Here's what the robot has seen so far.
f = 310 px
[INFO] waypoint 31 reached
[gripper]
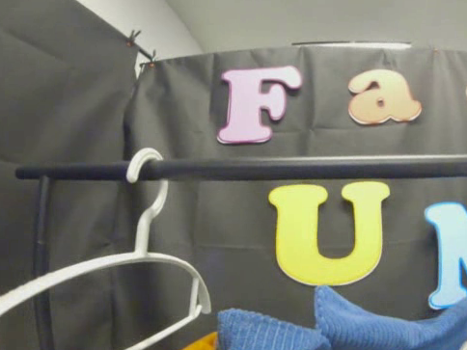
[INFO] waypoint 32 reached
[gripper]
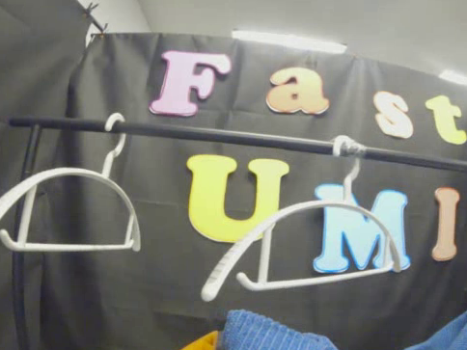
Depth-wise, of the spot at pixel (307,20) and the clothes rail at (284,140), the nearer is the clothes rail at (284,140).
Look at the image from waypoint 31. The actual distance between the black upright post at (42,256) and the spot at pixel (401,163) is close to 34.1 cm.
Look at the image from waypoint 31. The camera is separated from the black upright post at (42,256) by 26.7 cm.
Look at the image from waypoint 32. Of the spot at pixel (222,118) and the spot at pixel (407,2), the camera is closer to the spot at pixel (222,118).
